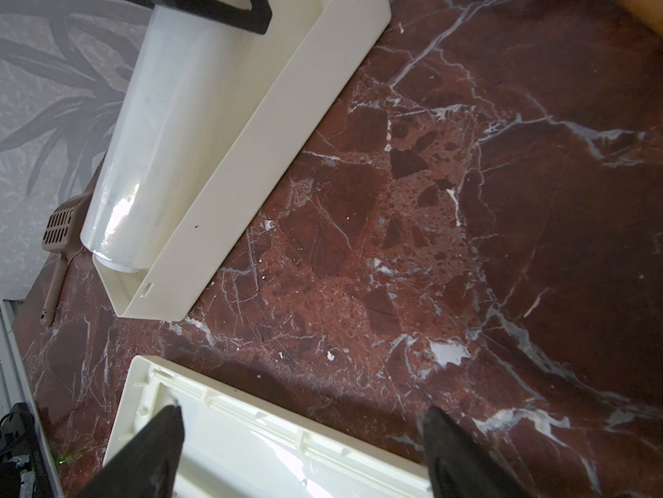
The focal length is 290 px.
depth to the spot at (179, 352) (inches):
10.7
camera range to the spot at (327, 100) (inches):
10.5
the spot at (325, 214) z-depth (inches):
9.9
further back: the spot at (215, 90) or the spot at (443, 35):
spot at (443, 35)
